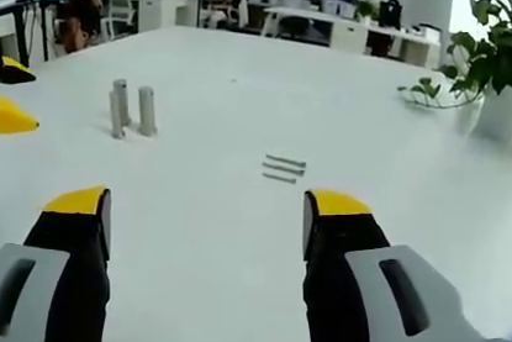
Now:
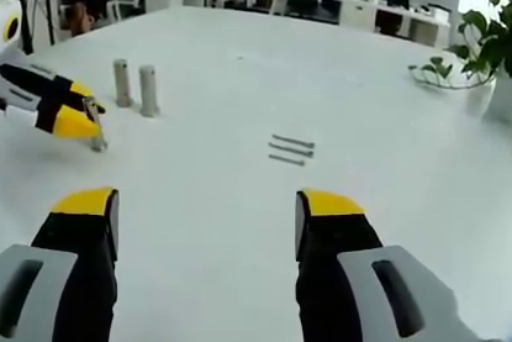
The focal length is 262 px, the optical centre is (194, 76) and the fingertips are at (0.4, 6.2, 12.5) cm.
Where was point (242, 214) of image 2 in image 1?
[238, 228]
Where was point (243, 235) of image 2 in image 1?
[239, 247]
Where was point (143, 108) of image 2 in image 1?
[141, 127]
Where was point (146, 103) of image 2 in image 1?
[144, 122]
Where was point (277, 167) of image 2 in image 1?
[270, 185]
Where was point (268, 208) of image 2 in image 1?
[262, 222]
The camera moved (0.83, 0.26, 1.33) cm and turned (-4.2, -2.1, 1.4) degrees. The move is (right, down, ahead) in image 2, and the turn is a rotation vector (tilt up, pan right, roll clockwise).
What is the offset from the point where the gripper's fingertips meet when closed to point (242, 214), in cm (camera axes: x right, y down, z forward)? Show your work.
Same point in image 1: (238, 228)
Lens distortion: too large to triangulate
Estimated depth ≈ 19.8 cm
Right of the camera ≈ 4.1 cm
Down from the camera ≈ 11.7 cm
From the fingertips = (right, down, depth) − fingertips = (4.1, 11.7, 19.8) − (0.4, 6.2, 12.5) = (3.7, 5.5, 7.3) cm
Between the fingers? no
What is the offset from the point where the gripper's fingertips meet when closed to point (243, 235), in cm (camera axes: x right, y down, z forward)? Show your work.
Same point in image 1: (239, 247)
Lens distortion: too large to triangulate
Estimated depth ≈ 17.8 cm
Right of the camera ≈ 3.9 cm
Down from the camera ≈ 12.6 cm
From the fingertips = (right, down, depth) − fingertips = (3.9, 12.6, 17.8) − (0.4, 6.2, 12.5) = (3.5, 6.4, 5.3) cm
Between the fingers? no
